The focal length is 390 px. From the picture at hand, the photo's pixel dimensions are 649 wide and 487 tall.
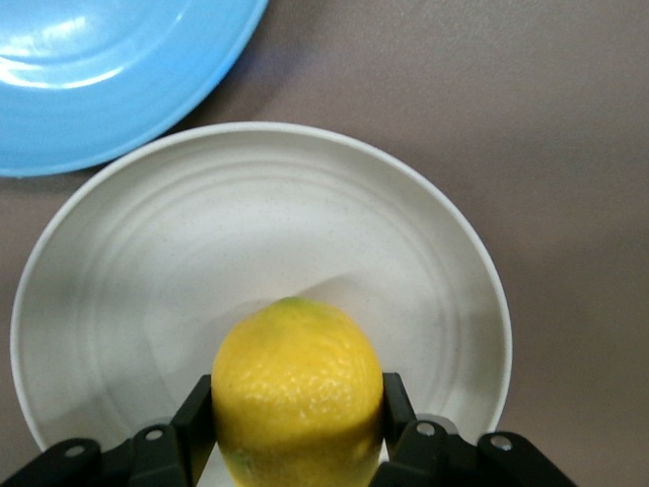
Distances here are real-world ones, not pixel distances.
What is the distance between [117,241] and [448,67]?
0.141 metres

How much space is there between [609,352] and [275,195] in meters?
0.164

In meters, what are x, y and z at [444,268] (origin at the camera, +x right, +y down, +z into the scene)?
(0.046, 0.009, 0.154)

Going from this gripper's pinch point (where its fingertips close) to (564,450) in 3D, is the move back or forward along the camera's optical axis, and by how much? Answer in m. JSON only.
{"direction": "forward", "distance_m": 0.024}

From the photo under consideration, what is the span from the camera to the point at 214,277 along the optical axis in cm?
15.7

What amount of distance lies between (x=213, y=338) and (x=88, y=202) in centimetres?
7.1

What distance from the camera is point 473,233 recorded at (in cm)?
13.8

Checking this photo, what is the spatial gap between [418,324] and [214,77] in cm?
11.8

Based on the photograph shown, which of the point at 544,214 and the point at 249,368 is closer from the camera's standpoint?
the point at 249,368

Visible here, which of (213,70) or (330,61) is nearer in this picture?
(213,70)

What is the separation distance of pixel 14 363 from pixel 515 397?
208 mm

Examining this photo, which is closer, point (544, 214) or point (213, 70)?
point (213, 70)

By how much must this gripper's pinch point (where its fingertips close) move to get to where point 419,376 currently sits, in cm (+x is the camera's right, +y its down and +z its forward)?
(5.0, -0.3, 0.3)

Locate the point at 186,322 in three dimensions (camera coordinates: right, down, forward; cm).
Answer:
(-5.8, 3.2, 16.2)

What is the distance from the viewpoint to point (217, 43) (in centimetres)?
12.3

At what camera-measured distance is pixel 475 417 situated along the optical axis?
0.162 m

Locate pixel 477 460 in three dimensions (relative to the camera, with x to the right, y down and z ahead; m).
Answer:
(0.040, 0.058, 0.104)

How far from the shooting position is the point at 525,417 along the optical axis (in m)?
0.183

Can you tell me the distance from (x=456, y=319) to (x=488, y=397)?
34mm

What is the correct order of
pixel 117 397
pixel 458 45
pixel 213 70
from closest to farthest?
pixel 213 70, pixel 458 45, pixel 117 397

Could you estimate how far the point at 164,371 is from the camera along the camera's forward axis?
0.169 metres

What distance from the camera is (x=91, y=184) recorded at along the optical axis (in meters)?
0.128

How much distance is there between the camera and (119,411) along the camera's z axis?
16.8cm

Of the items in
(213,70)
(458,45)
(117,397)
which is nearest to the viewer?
(213,70)

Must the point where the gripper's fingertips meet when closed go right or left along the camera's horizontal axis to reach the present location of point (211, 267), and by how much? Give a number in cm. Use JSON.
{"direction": "left", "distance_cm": 3.5}

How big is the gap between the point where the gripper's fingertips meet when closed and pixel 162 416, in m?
0.065

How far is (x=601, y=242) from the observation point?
163mm
